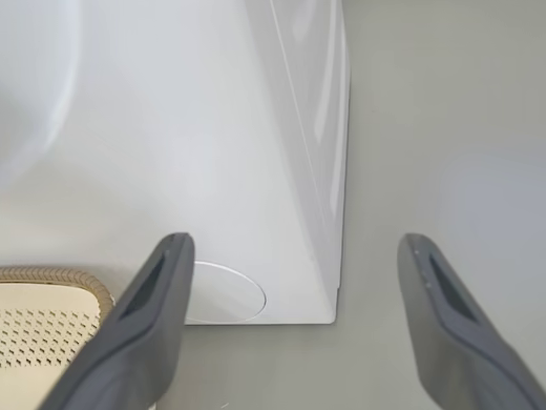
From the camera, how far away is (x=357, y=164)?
590 mm

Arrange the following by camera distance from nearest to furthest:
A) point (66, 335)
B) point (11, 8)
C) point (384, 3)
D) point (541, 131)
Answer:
point (11, 8), point (66, 335), point (541, 131), point (384, 3)

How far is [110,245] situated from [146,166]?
0.325 ft

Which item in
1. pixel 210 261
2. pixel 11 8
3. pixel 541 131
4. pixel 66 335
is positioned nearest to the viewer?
pixel 11 8

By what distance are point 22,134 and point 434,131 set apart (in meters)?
0.45

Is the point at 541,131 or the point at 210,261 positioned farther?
the point at 541,131

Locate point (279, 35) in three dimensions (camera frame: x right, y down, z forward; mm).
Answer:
(5, -98, 292)

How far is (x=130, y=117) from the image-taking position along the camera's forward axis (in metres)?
0.30

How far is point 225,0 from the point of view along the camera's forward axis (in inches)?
9.20

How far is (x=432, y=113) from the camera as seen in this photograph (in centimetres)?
62.4

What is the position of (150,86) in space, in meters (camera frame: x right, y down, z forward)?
(-0.066, -0.065, 0.279)

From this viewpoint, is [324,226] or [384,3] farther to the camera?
[384,3]

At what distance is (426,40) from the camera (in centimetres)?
72.7

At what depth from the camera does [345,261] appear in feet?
1.65

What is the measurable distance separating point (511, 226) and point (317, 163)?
22.7 centimetres

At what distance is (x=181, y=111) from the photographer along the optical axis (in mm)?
290

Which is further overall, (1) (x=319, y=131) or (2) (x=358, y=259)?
(2) (x=358, y=259)

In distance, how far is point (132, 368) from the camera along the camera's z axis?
0.08 meters

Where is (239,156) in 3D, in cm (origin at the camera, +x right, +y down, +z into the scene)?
(-1.9, -2.9, 31.1)

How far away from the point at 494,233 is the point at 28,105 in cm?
41.4

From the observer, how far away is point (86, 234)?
0.39 m

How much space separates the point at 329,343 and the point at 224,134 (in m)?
0.24

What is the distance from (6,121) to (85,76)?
9.3cm
